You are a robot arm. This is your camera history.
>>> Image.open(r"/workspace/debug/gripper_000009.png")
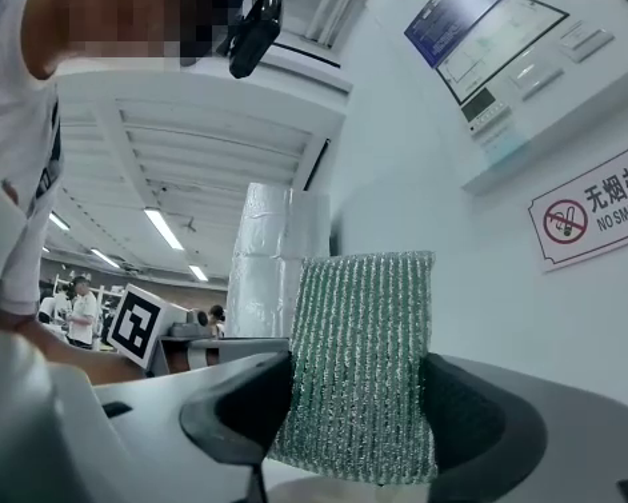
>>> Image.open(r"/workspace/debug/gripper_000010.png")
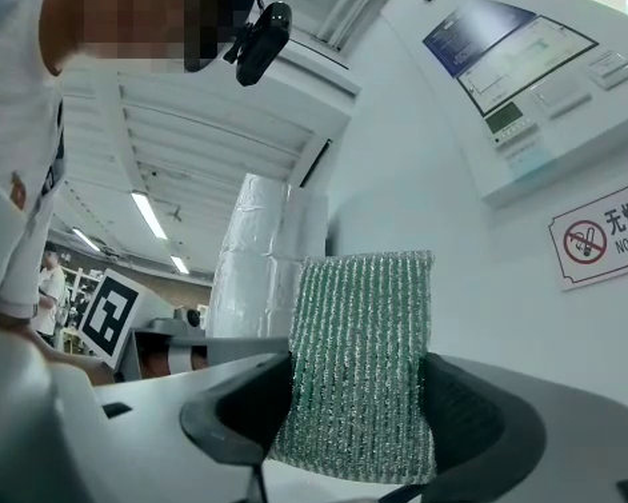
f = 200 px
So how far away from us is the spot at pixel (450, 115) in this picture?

367 mm.

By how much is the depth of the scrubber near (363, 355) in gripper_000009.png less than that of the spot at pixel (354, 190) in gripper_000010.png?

756 mm.

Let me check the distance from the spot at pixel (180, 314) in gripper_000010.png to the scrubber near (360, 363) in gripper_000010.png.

181 mm.

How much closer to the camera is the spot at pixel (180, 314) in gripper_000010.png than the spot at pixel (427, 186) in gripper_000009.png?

250 mm.

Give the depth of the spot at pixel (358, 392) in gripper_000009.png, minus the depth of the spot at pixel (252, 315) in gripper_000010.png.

-512 mm.

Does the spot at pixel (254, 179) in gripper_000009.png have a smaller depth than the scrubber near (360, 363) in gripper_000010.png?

Nope.

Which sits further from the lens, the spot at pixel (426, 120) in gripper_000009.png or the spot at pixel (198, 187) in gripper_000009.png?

The spot at pixel (198, 187) in gripper_000009.png.

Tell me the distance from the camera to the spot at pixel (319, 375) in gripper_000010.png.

85 mm.

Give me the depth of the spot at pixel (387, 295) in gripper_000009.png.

95 mm.

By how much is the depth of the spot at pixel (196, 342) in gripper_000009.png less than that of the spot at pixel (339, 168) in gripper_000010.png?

914 mm.

